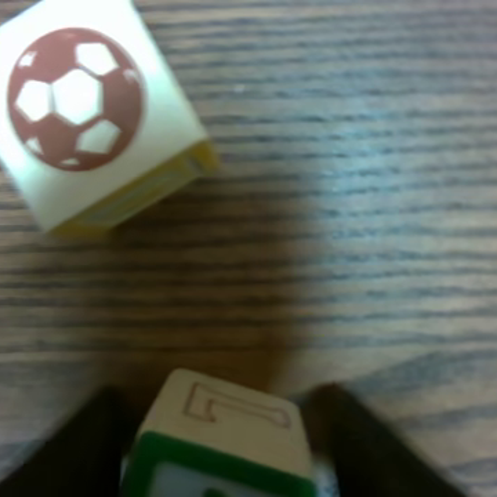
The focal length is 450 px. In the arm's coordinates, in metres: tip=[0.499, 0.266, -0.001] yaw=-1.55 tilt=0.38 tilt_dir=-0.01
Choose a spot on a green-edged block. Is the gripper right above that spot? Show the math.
Green-edged block: pixel (178, 468)
Spot straight below the gripper: (239, 411)
Offset right in the image ≈ -0.010 m
Offset up in the image ≈ 0.003 m
Image right, in the arm's axes = (cos(yaw), sin(yaw)) = (cos(-1.55), sin(-1.55)) = (0.021, -1.000)
Image up, in the arm's axes = (-sin(yaw), cos(yaw)) = (1.000, 0.021)
Move = offset right × image right + offset up × image up = -0.010 × (0.021, -1.000) + 0.003 × (1.000, 0.021) = (0.003, 0.010) m
New position = tip + move = (0.499, 0.266) + (0.003, 0.010) = (0.502, 0.276) m
Distance to move = √(0.003² + 0.010²) = 0.010 m
Lined up (within 0.02 m)? 0.010 < 0.02, so yes
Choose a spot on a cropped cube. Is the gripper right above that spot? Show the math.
Cropped cube: pixel (83, 115)
Spot straight below the gripper: (239, 411)
Offset right in the image ≈ -0.024 m
Offset up in the image ≈ 0.056 m
Image right, in the arm's axes = (cos(yaw), sin(yaw)) = (cos(-1.55), sin(-1.55)) = (0.021, -1.000)
Image up, in the arm's axes = (-sin(yaw), cos(yaw)) = (1.000, 0.021)
Move = offset right × image right + offset up × image up = -0.024 × (0.021, -1.000) + 0.056 × (1.000, 0.021) = (0.055, 0.025) m
New position = tip + move = (0.499, 0.266) + (0.055, 0.025) = (0.554, 0.291) m
Distance to move = √(0.055² + 0.025²) = 0.060 m
Lined up (within 0.02 m)? 0.060 ≥ 0.02, so no
